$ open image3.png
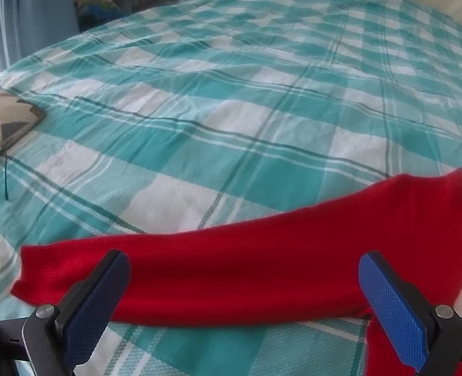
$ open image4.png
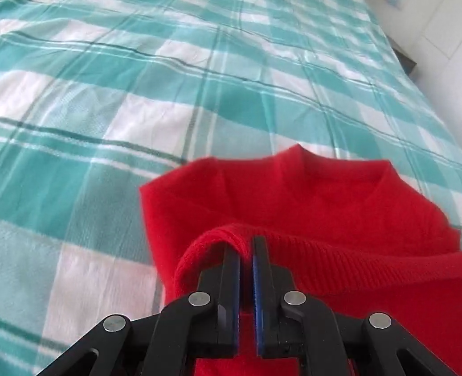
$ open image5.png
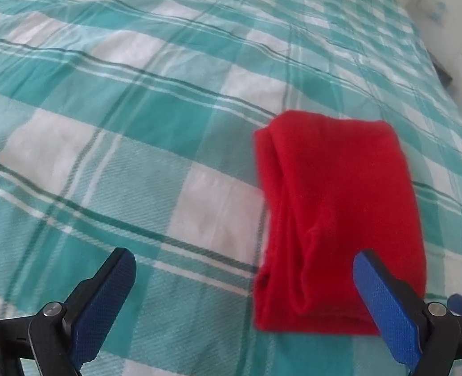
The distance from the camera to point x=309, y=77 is 0.389 meters.
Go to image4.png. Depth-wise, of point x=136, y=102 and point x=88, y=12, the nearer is point x=136, y=102.
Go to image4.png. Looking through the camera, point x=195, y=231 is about 0.194 meters away.
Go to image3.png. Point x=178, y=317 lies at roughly 0.193 meters from the camera.
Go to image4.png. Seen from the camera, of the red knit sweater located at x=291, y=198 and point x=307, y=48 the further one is point x=307, y=48.
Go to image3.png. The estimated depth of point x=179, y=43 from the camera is 0.632 meters.
